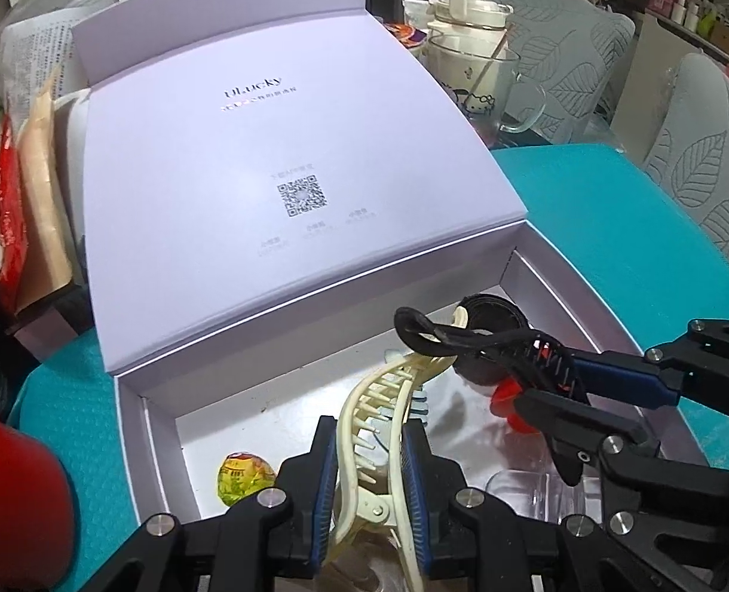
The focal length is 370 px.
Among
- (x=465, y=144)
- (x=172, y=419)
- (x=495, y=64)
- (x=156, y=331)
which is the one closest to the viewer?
(x=156, y=331)

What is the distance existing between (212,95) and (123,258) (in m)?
0.11

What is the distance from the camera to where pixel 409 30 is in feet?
0.98

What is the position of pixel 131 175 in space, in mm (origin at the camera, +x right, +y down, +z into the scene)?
(-121, -66, 157)

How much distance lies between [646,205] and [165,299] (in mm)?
399

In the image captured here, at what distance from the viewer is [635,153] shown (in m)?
1.19

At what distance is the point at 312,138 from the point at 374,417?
13.9 centimetres

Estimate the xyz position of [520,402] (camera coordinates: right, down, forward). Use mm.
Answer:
(60, 40, 127)

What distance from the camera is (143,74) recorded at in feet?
0.60

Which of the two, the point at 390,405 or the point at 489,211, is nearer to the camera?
the point at 390,405

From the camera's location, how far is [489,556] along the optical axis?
0.05 meters

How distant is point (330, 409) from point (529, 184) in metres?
0.24

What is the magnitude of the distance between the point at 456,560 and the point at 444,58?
1.107 ft

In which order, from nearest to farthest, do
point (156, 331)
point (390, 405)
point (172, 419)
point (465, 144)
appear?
point (390, 405)
point (156, 331)
point (172, 419)
point (465, 144)

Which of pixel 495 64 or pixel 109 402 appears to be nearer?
pixel 109 402

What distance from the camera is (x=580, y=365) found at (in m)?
0.12

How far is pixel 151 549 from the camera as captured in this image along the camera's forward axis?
0.169ft

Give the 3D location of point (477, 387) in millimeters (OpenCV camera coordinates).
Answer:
(60, 47, 182)

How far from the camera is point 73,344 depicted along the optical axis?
0.19 metres

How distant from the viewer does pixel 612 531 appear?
0.06 m

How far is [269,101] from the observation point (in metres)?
0.18

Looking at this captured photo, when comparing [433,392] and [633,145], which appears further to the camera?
[633,145]

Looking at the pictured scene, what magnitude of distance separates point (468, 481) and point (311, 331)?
10.4cm
